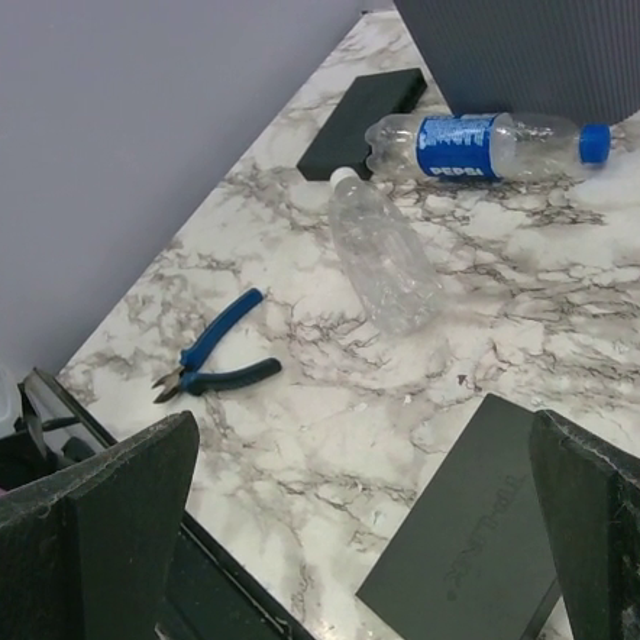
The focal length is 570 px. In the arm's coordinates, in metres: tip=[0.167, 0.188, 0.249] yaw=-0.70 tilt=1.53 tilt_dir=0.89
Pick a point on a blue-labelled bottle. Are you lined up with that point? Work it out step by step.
Blue-labelled bottle: pixel (482, 146)
Going straight down, the gripper lands at: (560, 617)
Gap right in the image: about 0.018 m, after correcting for the viewing angle (in raw pixels, the point is left of the landing spot)
Gap up in the image: about 0.370 m
Image right, in the arm's axes = (cos(yaw), sin(yaw)) = (cos(-0.70), sin(-0.70)) = (0.765, -0.644)
Image up, in the arm's axes = (-sin(yaw), cos(yaw)) = (0.644, 0.765)
Move = gap right * image right + gap up * image up = 0.018 * (0.765, -0.644) + 0.370 * (0.644, 0.765) = (0.252, 0.271) m
Goal = tip + move = (0.167, 0.188) + (0.252, 0.271) = (0.419, 0.459) m
Length of the move = sqrt(0.252^2 + 0.271^2) = 0.370 m
Lined up (within 0.02 m)? 0.370 >= 0.02, so no
